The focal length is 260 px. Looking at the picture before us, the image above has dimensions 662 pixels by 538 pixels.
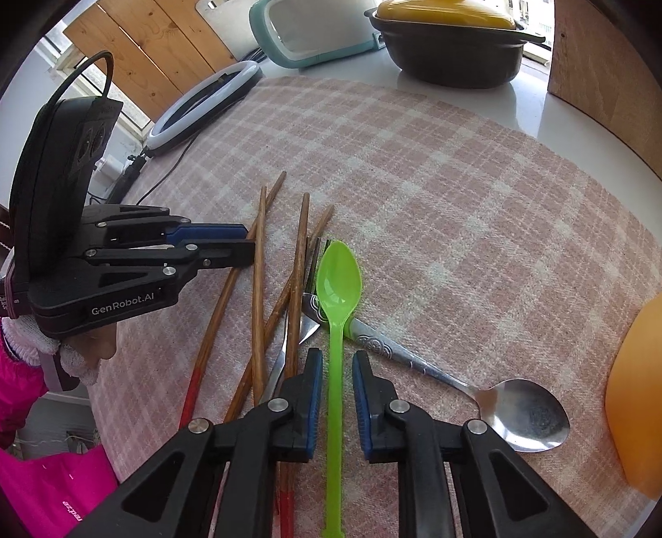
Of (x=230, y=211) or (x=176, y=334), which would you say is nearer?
(x=176, y=334)

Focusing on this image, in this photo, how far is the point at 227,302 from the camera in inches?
6.59

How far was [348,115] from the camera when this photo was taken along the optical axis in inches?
8.13

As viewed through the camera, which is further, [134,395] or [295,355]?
[134,395]

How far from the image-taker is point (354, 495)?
9.4 centimetres

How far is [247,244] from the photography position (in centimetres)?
16.2

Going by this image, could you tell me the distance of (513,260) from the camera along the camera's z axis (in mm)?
115

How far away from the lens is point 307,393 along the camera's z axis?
0.082 meters

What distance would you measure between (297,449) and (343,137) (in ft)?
0.691

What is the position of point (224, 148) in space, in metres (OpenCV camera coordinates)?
(-0.123, -0.144, 0.259)

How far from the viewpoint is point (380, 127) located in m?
0.187

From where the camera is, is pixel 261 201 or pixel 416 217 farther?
pixel 261 201

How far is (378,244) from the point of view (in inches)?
5.75

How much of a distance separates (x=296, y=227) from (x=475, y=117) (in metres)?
0.175

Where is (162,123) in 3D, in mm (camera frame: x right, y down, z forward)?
(-344, -307, 382)

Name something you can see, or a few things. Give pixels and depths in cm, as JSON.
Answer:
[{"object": "green spoon", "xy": [338, 282], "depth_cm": 13.4}]

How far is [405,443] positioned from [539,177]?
0.593 ft

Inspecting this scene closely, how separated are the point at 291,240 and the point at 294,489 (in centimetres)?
15.6
